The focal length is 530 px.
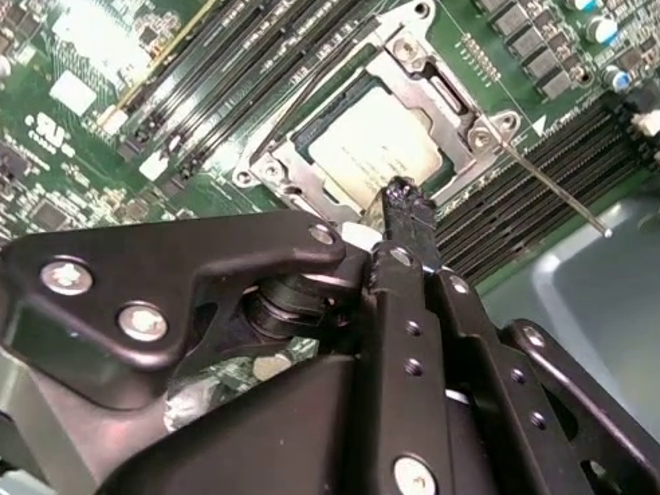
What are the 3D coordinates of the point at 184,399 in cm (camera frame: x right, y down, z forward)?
(-8.4, 8.8, 31.2)

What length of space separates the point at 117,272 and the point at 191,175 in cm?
13.6

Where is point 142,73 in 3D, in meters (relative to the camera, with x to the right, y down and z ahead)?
(-0.069, -0.064, 0.199)

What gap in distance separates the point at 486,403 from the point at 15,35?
0.660 ft

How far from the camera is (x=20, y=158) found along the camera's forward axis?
0.22m

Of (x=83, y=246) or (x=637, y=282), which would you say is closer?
(x=83, y=246)

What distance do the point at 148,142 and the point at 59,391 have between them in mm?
149

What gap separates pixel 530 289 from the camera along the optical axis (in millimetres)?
234

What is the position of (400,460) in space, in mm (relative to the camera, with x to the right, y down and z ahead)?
(9, 26, 64)

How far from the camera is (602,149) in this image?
21.1cm

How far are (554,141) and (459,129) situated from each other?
0.04 meters

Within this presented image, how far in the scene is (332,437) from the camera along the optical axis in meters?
0.07

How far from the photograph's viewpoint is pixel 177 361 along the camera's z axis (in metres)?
0.07

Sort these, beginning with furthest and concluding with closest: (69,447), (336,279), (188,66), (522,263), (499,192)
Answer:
(522,263), (499,192), (188,66), (336,279), (69,447)

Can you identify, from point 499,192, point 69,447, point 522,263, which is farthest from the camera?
point 522,263

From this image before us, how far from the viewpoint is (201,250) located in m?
0.09

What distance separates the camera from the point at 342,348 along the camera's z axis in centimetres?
10.4

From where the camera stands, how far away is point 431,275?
13.1 centimetres

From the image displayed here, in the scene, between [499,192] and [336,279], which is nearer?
[336,279]

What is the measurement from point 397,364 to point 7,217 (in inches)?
8.38

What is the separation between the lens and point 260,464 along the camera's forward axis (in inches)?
2.52

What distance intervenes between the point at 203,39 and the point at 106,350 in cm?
15.4
